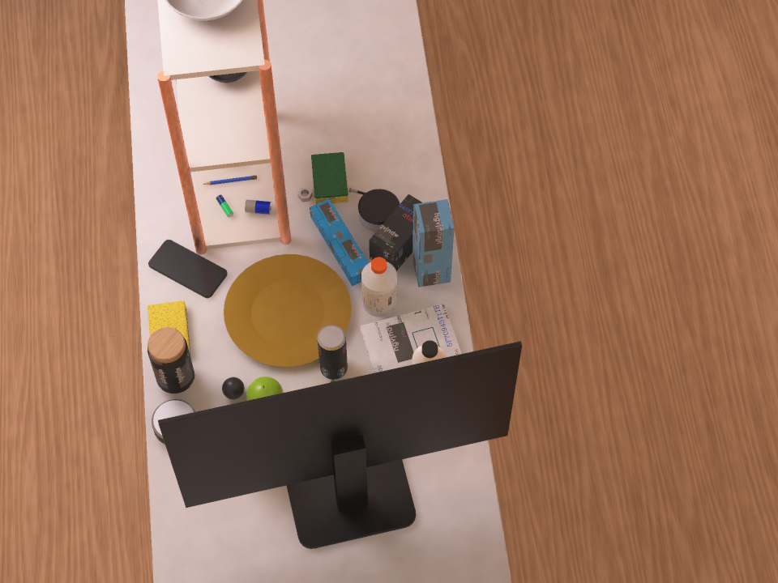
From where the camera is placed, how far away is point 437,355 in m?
2.868

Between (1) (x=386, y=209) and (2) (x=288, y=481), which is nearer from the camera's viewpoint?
(2) (x=288, y=481)

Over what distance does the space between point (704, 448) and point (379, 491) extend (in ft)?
3.475

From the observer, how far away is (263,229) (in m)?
3.143

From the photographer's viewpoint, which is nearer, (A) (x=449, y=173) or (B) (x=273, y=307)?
(B) (x=273, y=307)

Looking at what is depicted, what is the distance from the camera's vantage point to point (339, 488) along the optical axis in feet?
9.045

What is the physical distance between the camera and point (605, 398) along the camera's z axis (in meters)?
3.687

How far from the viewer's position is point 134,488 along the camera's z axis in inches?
141.02

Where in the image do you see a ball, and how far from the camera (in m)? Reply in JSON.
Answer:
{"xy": [232, 388], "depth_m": 2.945}

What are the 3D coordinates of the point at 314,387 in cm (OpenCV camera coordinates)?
(-11.8, 15.1, 244.9)

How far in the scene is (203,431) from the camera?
2480mm

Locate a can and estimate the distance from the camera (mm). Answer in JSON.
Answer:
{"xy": [376, 207], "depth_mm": 3143}

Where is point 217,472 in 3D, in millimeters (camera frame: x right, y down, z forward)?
(-289, 306, 2635)

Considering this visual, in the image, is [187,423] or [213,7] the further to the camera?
[213,7]

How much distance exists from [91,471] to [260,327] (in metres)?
0.785

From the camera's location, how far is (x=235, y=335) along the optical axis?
3.028 m

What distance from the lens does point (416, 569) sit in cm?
281.6

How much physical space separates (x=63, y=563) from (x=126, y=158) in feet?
3.562

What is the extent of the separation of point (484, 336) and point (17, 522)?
1.172 m
